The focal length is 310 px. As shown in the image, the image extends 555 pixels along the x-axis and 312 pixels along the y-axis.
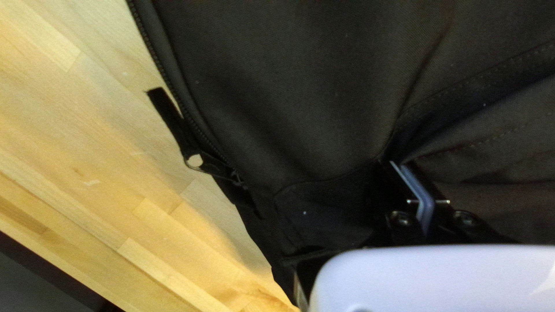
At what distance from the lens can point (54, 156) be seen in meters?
0.325

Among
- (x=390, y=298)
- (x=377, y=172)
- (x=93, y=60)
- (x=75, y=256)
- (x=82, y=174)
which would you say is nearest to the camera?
(x=390, y=298)

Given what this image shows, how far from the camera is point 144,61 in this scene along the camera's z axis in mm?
288

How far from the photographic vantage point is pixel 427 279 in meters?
0.072

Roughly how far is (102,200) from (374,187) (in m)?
0.313

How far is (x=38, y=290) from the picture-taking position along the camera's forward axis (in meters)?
0.494

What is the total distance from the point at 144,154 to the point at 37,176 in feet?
0.419

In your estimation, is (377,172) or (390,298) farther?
(377,172)

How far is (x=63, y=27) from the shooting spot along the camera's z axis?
0.918 ft

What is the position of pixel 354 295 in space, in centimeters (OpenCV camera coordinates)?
(1.8, 3.1, 7.0)

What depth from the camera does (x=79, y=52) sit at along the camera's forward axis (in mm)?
287

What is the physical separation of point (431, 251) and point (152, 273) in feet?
1.211

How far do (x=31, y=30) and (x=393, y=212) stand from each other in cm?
34.8

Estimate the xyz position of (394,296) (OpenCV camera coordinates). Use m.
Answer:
(0.027, 0.030, 0.068)

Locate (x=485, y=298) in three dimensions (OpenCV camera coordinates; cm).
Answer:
(4.6, 3.0, 6.7)

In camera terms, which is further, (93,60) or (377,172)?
(93,60)

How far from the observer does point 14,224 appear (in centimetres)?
35.7

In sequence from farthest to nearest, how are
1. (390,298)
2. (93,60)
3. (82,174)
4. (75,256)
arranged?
(75,256)
(82,174)
(93,60)
(390,298)

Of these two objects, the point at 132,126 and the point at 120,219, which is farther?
the point at 120,219

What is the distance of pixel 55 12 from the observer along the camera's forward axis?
0.906 feet

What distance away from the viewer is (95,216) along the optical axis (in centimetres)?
34.9

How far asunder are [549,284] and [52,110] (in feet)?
1.254

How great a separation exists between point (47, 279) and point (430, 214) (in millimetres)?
617
